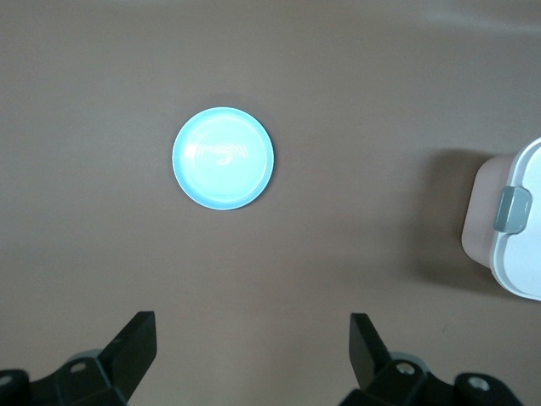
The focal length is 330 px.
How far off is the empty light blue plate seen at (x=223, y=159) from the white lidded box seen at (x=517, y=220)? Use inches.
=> About 18.6 in apart.
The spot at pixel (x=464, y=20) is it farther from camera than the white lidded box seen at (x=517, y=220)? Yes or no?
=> Yes.
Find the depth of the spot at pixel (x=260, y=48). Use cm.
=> 60.2 cm.
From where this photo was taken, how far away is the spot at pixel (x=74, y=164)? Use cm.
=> Looks like 63.2 cm.
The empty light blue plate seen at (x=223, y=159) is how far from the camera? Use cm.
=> About 61.4 cm.
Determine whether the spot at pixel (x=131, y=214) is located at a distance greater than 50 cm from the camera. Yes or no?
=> Yes.
